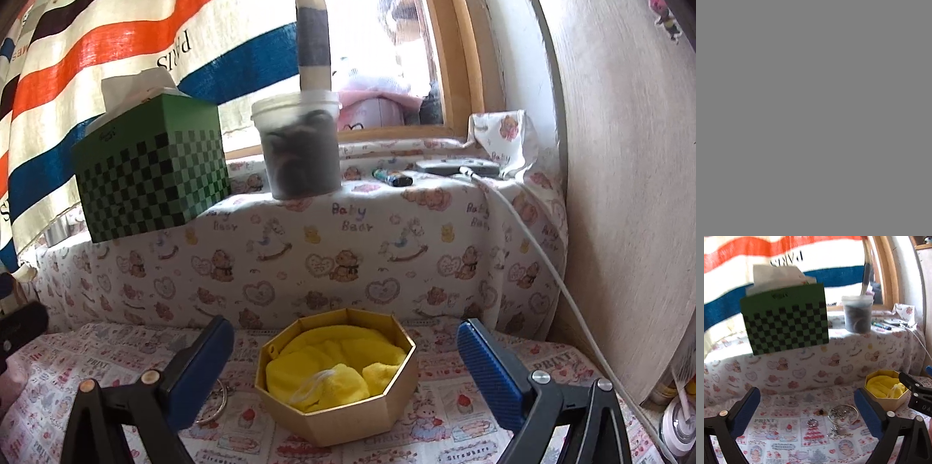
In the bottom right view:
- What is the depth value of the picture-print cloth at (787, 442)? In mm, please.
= 175
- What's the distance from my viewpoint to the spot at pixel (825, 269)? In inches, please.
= 10.6
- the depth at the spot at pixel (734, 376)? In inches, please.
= 10.6
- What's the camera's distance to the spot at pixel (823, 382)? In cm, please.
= 33.0
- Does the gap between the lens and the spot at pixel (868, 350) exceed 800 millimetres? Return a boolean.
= False
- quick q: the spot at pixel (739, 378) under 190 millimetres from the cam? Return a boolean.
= False
